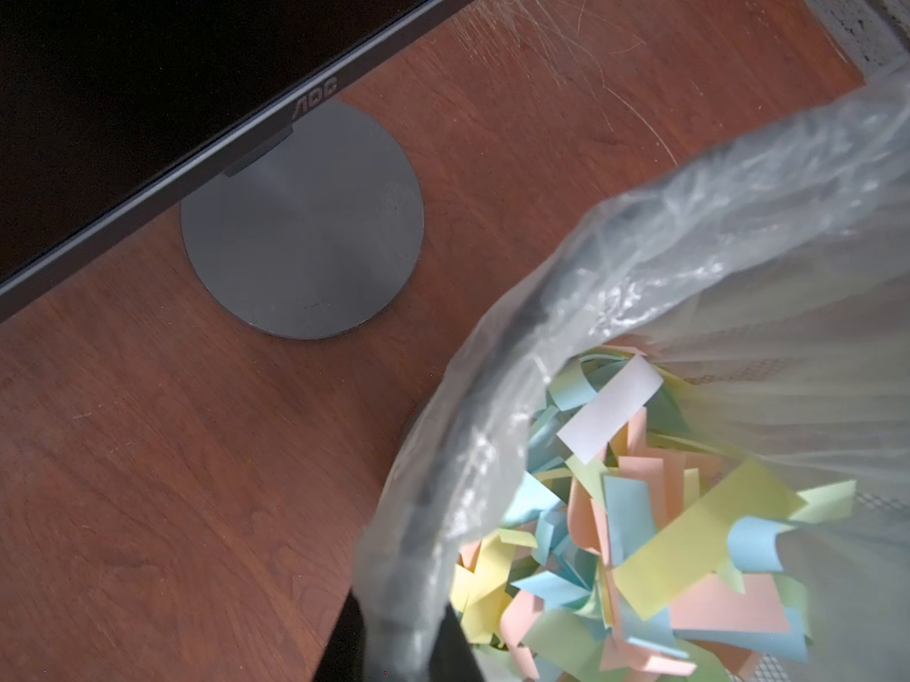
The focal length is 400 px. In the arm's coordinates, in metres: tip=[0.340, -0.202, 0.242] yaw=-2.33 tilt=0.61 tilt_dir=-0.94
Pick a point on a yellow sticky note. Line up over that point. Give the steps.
Yellow sticky note: pixel (684, 554)
Spot straight below the gripper: (403, 580)
Error right in the image ≈ 0.122 m
Error up in the image ≈ -0.017 m (as if seen from straight overhead; perspective puts the point's pixel above the landing spot)
Image right, in the arm's axes = (cos(yaw), sin(yaw)) = (cos(-2.33), sin(-2.33)) = (-0.688, -0.725)
Image up, in the arm's axes = (-sin(yaw), cos(yaw)) = (0.725, -0.688)
Move = error right × image right + error up × image up = 0.122 × (-0.688, -0.725) + (-0.017) × (0.725, -0.688) = (-0.096, -0.077) m
New position = tip + move = (0.340, -0.202) + (-0.096, -0.077) = (0.244, -0.279) m
Length of the move = √((-0.096)² + (-0.077)²) = 0.123 m
Lined up to begin with (within 0.02 m)? 0.123 ≥ 0.02, so no
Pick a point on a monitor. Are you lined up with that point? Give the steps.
Monitor: pixel (37, 121)
Spot straight below the gripper: (403, 580)
Error right in the image ≈ -0.107 m
Error up in the image ≈ 0.120 m
Image right, in the arm's axes = (cos(yaw), sin(yaw)) = (cos(-2.33), sin(-2.33)) = (-0.688, -0.725)
Image up, in the arm's axes = (-sin(yaw), cos(yaw)) = (0.725, -0.688)
Move = error right × image right + error up × image up = -0.107 × (-0.688, -0.725) + 0.120 × (0.725, -0.688) = (0.161, -0.005) m
New position = tip + move = (0.340, -0.202) + (0.161, -0.005) = (0.501, -0.207) m
Length of the move = √(0.161² + (-0.005)²) = 0.161 m
Lined up (within 0.02 m)? 0.161 ≥ 0.02, so no
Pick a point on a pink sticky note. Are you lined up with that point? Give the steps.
Pink sticky note: pixel (711, 608)
Spot straight below the gripper: (403, 580)
Error right in the image ≈ 0.133 m
Error up in the image ≈ -0.037 m
Image right, in the arm's axes = (cos(yaw), sin(yaw)) = (cos(-2.33), sin(-2.33)) = (-0.688, -0.725)
Image up, in the arm's axes = (-sin(yaw), cos(yaw)) = (0.725, -0.688)
Move = error right × image right + error up × image up = 0.133 × (-0.688, -0.725) + (-0.037) × (0.725, -0.688) = (-0.118, -0.071) m
New position = tip + move = (0.340, -0.202) + (-0.118, -0.071) = (0.222, -0.273) m
Length of the move = √((-0.118)² + (-0.071)²) = 0.138 m
Lined up (within 0.02 m)? 0.138 ≥ 0.02, so no
